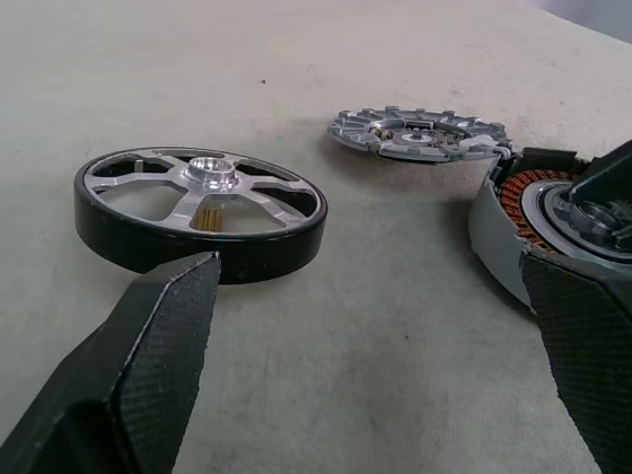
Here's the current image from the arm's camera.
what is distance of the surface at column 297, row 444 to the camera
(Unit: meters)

About 0.116 meters.

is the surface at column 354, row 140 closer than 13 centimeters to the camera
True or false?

False.

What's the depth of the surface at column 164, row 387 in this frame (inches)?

Looks like 2.7 inches.

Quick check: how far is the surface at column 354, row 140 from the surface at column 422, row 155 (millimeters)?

approx 33 millimeters

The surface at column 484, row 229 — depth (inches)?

Roughly 6.9 inches from the viewpoint.

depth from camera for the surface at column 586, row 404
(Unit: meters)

Roughly 0.075 meters from the viewpoint.

